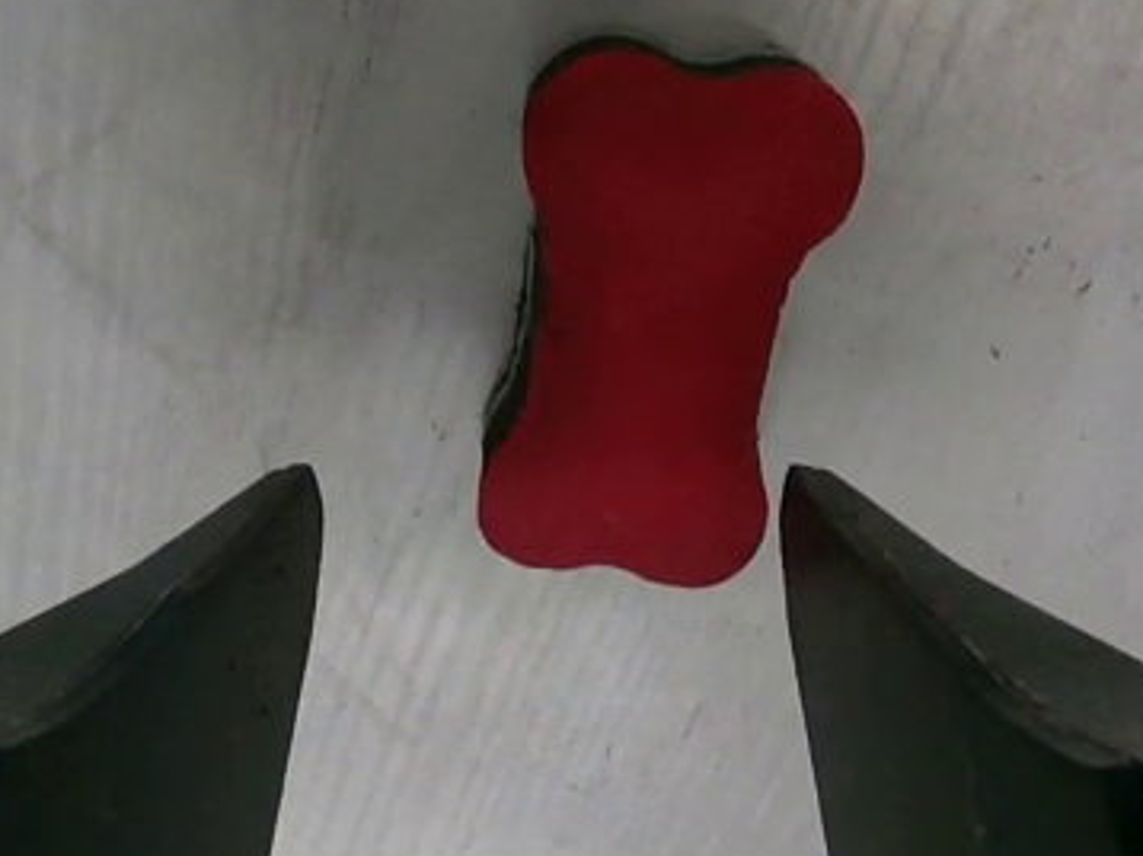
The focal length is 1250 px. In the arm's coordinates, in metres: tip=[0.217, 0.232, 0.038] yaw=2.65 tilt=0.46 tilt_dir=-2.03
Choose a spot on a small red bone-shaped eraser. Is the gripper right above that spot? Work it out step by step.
Small red bone-shaped eraser: at (665, 324)
Going straight down, the gripper lands at: (547, 456)
Error right in the image ≈ 0.014 m
Error up in the image ≈ 0.019 m
Image right, in the arm's axes = (cos(yaw), sin(yaw)) = (cos(2.65), sin(2.65)) = (-0.882, 0.472)
Image up, in the arm's axes = (-sin(yaw), cos(yaw)) = (-0.472, -0.882)
Move = error right × image right + error up × image up = 0.014 × (-0.882, 0.472) + 0.019 × (-0.472, -0.882) = (-0.021, -0.010) m
Target = tip + move = (0.217, 0.232) + (-0.021, -0.010) = (0.196, 0.222) m
Length of the move = √((-0.021)² + (-0.010)²) = 0.023 m
Lined up (within 0.02 m)? 0.023 ≥ 0.02, so no
